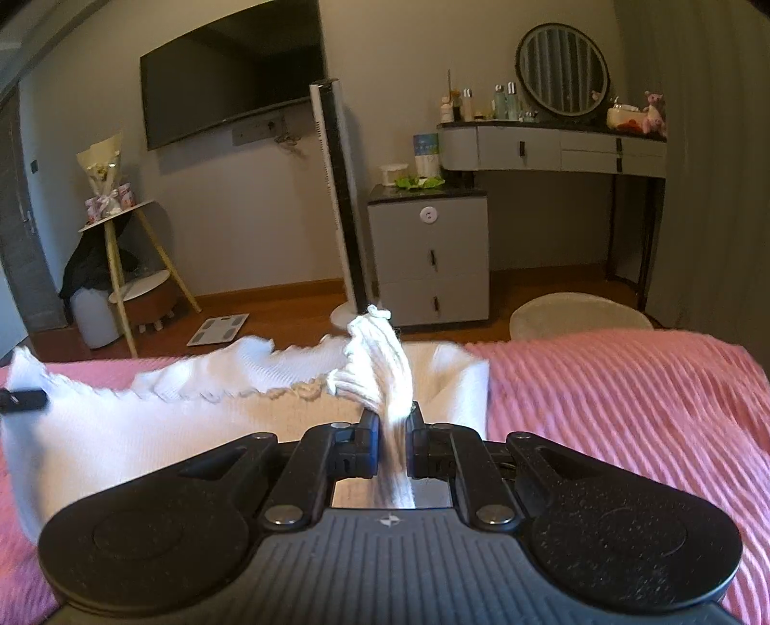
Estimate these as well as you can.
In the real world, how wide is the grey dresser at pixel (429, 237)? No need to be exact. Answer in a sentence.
I'd put it at 40 cm.

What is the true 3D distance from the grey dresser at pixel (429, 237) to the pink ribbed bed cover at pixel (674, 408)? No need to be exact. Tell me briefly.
Estimated: 102 cm.

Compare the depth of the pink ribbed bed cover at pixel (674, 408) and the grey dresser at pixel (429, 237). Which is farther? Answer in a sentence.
The farther one is the grey dresser.

